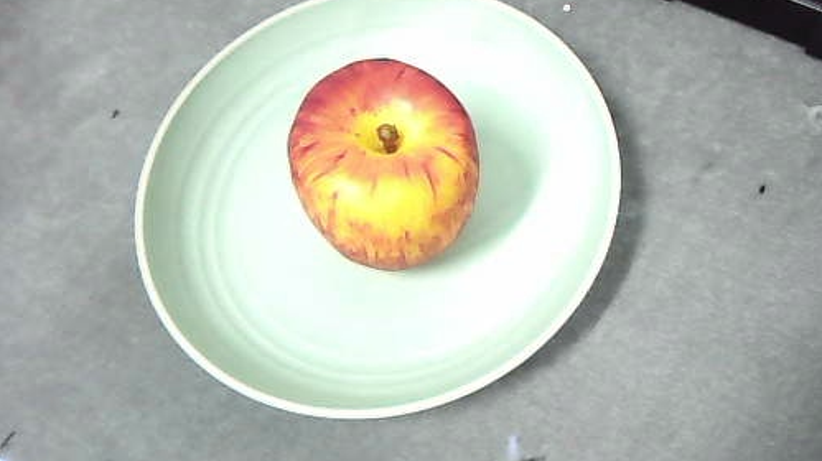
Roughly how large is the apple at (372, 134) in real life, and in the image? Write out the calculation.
Real size ~ 7.4 cm
Edge pixels: (340, 69), (434, 257)
Size in the image = sqrt((434 - 340)**2 + (257 - 69)**2) = 210 px
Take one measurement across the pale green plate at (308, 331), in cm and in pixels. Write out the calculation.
Real size ~ 19.4 cm
Edge pixels: (137, 201), (616, 201)
Size in the image = 616 - 137 = 479 px
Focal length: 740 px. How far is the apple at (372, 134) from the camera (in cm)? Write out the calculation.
Distance = focal length * real size / size in the image = 740 * 7.4 / 210 = 26.1 cm
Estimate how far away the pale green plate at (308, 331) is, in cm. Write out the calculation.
Distance = focal length * real size / size in the image = 740 * 19.4 / 479 = 30.0 cm
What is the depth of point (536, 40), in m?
0.32
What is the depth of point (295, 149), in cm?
26.0
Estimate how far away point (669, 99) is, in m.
0.34
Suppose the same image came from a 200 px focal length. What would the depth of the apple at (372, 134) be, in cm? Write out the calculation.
Distance = focal length * real size / size in the image = 200 * 7.4 / 210 = 7.0 cm
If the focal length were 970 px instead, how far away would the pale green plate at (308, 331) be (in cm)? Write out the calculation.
Distance = focal length * real size / size in the image = 970 * 19.4 / 479 = 39.3 cm
